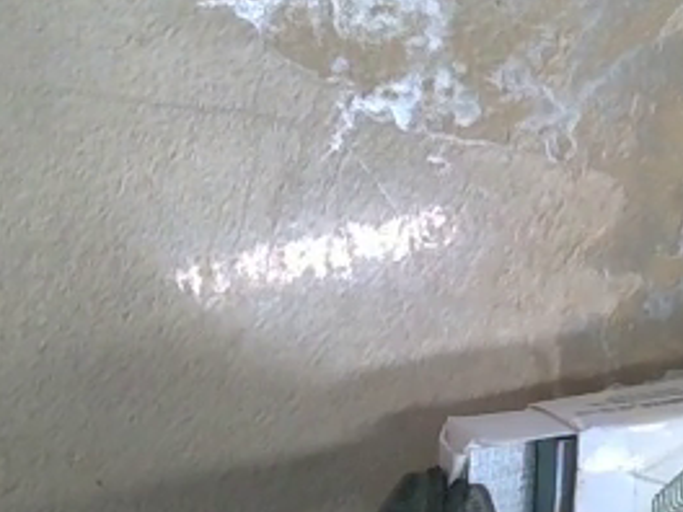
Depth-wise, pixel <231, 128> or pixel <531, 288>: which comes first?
pixel <231, 128>

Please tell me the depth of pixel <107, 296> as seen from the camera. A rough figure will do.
roughly 139 mm

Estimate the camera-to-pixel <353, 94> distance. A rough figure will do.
roughly 147 mm

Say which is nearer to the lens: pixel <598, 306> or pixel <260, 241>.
pixel <260, 241>

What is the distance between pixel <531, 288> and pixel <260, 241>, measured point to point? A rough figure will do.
roughly 48 mm

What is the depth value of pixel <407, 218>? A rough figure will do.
roughly 155 mm

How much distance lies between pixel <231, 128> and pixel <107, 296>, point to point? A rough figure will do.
roughly 28 mm

